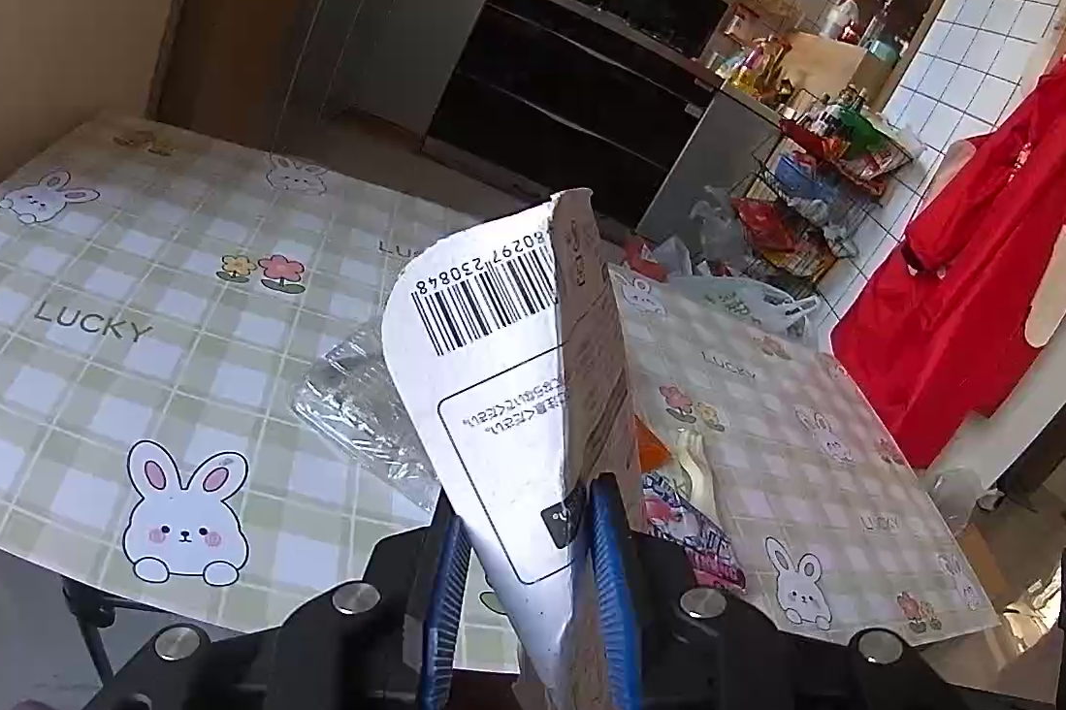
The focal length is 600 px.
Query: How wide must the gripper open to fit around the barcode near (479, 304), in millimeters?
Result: 11
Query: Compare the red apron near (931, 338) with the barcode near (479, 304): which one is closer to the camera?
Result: barcode
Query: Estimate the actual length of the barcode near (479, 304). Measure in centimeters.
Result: 2.5
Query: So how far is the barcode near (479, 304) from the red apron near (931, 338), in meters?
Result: 1.106
